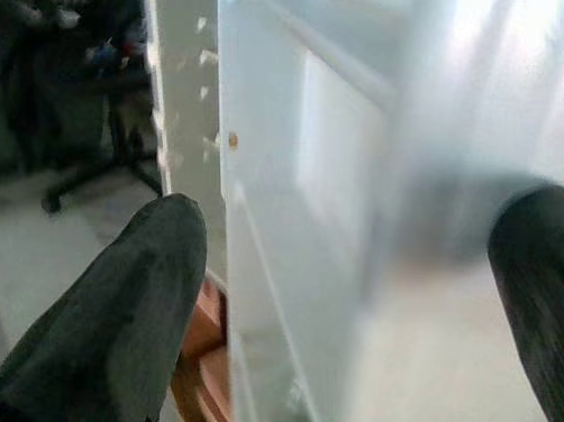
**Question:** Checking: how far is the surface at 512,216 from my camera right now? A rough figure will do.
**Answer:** about 8 centimeters

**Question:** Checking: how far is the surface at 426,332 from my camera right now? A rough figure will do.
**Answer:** about 12 centimeters

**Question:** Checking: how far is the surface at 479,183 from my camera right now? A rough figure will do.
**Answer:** about 9 centimeters

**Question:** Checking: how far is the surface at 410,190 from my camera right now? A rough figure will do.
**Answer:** about 10 centimeters

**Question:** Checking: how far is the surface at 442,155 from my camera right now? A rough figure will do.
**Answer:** about 9 centimeters

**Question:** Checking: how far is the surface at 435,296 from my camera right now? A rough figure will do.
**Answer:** about 11 centimeters

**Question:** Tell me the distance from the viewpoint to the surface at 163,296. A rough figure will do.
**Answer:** about 8 centimeters

